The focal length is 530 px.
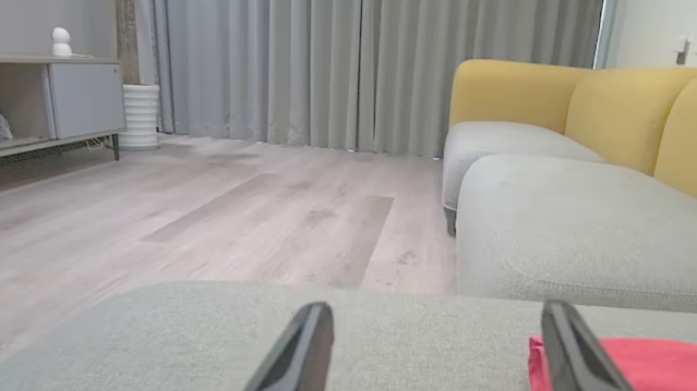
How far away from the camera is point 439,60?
11.918ft

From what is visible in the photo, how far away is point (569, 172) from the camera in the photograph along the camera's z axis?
1.280 m

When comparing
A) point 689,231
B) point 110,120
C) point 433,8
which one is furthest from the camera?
point 433,8

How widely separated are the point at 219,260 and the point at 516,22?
271.9cm

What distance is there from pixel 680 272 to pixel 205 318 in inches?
23.46

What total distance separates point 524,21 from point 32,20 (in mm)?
2702

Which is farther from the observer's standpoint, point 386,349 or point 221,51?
point 221,51

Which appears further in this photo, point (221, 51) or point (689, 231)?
point (221, 51)

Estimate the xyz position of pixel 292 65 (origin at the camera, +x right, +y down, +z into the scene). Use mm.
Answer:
(-354, -850, 3803)

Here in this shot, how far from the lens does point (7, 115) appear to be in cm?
252.5

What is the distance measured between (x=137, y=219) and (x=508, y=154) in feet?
4.284

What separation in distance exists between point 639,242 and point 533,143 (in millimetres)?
1257

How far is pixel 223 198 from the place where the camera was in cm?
234.1

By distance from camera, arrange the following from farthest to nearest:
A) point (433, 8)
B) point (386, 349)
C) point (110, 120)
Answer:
point (433, 8) > point (110, 120) > point (386, 349)

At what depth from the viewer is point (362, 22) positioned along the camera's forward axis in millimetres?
3674

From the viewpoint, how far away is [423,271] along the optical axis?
5.164 ft

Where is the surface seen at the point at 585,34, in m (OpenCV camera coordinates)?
(1.533, -1.057, 3.437)

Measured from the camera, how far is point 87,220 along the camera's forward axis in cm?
195.2

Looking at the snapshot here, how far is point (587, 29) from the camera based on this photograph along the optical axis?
343.0 centimetres

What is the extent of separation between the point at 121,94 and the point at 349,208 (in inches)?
57.03

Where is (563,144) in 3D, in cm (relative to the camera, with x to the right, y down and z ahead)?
(84.1, -20.7, 204.3)

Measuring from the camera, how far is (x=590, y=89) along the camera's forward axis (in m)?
2.376

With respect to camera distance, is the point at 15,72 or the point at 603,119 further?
the point at 15,72
